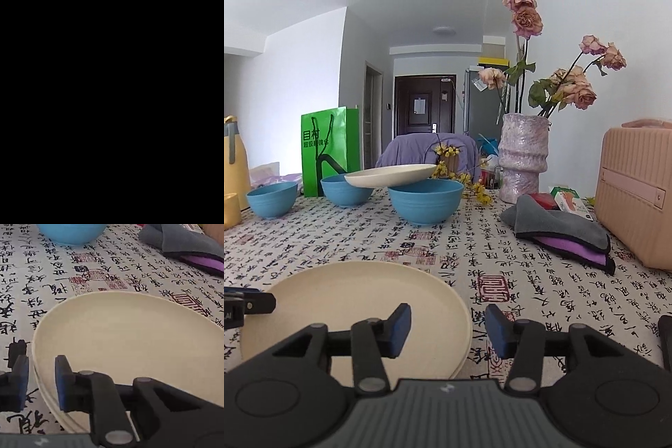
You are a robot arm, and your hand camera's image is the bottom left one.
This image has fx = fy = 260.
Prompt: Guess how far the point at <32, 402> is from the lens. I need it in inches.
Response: roughly 7.3 inches

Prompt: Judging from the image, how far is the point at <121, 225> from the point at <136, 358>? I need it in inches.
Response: roughly 18.2 inches

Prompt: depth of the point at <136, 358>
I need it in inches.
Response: roughly 9.0 inches

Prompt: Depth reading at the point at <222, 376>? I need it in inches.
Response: roughly 8.5 inches

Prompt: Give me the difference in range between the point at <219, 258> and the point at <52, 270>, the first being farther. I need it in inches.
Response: roughly 3.8 inches

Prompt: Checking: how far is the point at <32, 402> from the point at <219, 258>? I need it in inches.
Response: roughly 16.3 inches

